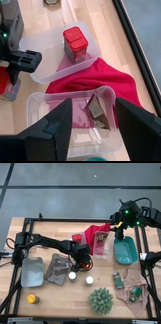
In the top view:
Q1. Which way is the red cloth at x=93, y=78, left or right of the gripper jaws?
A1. Right

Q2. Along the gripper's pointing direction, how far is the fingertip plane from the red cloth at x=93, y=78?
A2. 254 mm

